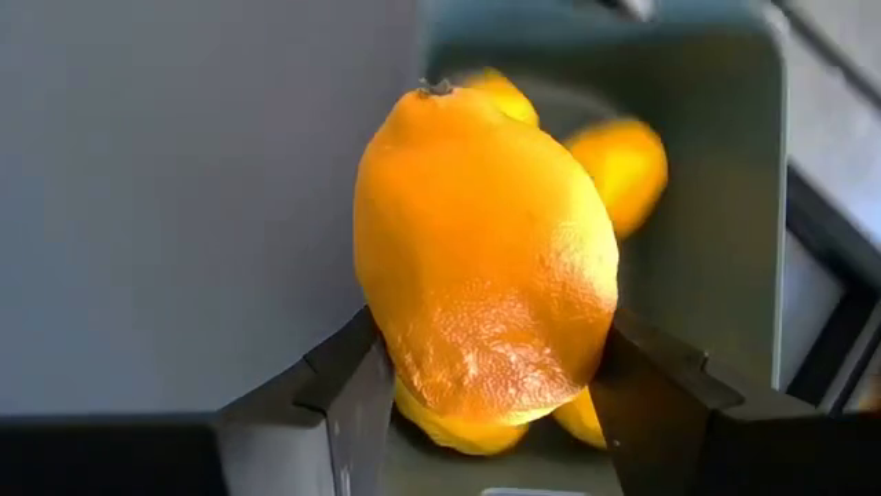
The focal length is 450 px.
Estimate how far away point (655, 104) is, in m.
0.213
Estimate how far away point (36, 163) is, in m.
0.202
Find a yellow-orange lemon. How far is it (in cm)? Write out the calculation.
Location: (482, 262)
Endpoints: (432, 93), (541, 416)
Size in the image = √((541 - 432)² + (416 - 93)²) = 341 px
Real size ≈ 6.4 cm
Distance = focal length · real size / size in the image = 450 · 6.4 / 341 = 8.4 cm
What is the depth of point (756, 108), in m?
0.182
